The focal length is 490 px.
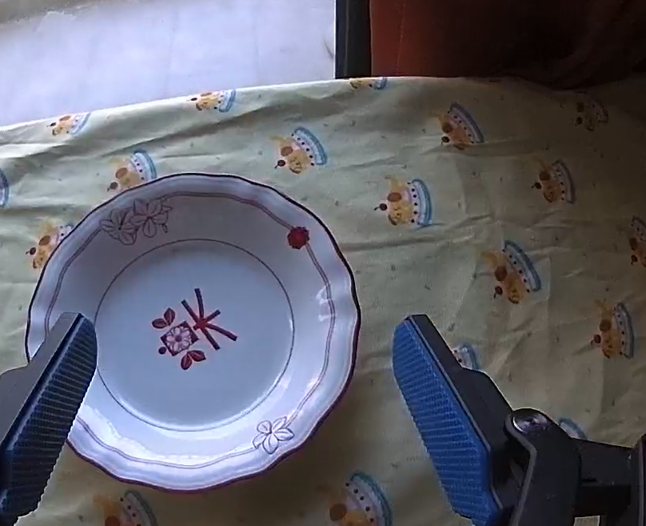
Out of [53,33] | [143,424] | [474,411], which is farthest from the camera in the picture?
[53,33]

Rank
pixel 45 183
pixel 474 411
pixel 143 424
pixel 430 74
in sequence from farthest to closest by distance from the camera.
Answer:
pixel 430 74, pixel 45 183, pixel 143 424, pixel 474 411

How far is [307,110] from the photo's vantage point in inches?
13.31

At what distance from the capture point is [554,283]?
0.28m

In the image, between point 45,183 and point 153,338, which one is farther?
point 45,183

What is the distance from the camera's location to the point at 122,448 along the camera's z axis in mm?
212

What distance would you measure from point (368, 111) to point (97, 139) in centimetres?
19.9

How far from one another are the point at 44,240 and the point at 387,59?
30.9 centimetres

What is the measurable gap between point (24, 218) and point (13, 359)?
0.10 meters

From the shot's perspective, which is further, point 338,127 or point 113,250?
point 338,127

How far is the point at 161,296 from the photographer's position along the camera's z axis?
270mm

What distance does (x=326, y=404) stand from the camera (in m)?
0.22

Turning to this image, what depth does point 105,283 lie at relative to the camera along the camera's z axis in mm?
266

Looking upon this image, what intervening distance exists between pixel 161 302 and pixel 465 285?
0.18m

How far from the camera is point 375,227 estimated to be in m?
0.30

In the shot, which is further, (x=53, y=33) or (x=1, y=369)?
(x=53, y=33)

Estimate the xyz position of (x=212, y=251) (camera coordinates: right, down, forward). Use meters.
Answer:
(-0.064, -0.006, 0.281)

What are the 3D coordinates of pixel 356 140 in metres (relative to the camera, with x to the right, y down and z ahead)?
(0.024, -0.083, 0.330)

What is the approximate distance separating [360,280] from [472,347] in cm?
7.6

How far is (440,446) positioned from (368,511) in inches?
6.21

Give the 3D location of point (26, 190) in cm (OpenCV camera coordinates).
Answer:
(-21.1, -4.7, 30.4)

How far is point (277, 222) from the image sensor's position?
0.882ft

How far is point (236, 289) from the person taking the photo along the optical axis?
10.76 inches
